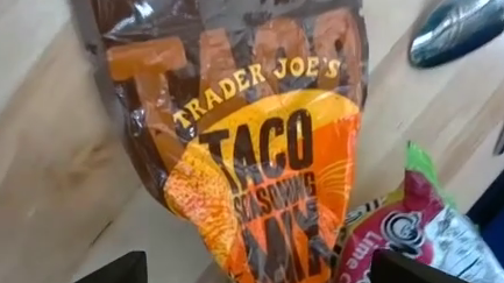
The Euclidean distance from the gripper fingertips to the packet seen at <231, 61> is 5.6 cm.
